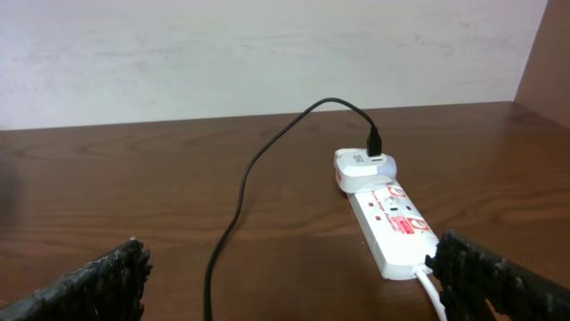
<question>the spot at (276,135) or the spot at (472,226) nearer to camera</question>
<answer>The spot at (472,226).</answer>
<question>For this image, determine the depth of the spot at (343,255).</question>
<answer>11.8 inches.</answer>
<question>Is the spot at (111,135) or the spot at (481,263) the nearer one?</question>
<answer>The spot at (481,263).</answer>
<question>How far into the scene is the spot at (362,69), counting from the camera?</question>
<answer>23.2 inches.</answer>
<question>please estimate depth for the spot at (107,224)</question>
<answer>13.9 inches.</answer>
